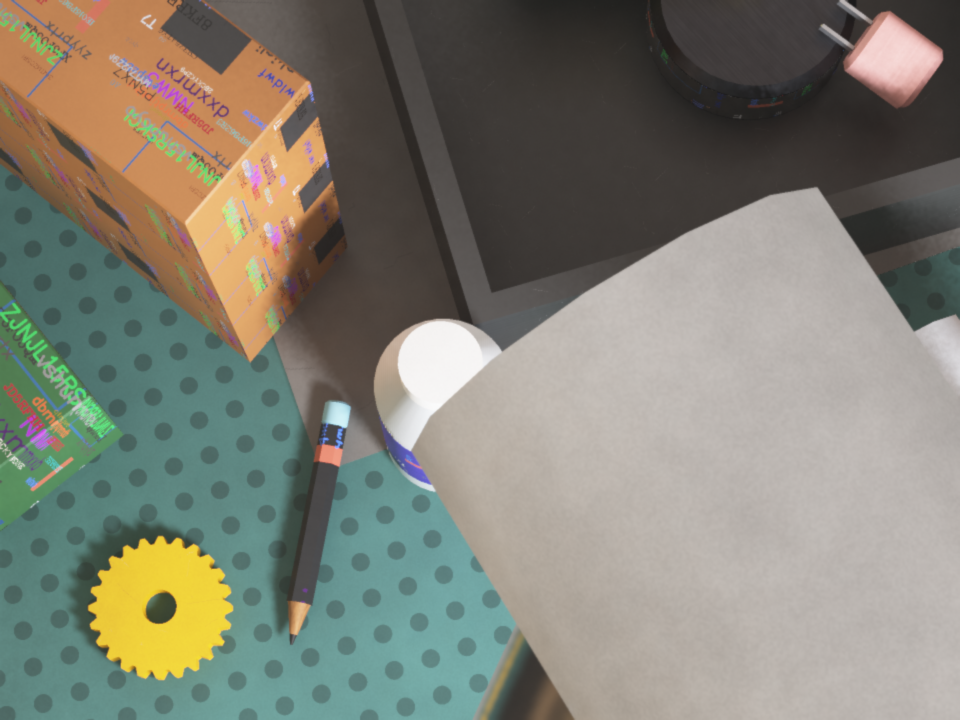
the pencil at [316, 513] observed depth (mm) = 901
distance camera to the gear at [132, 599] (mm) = 895
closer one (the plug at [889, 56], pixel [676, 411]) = pixel [676, 411]
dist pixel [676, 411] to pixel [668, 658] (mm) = 46
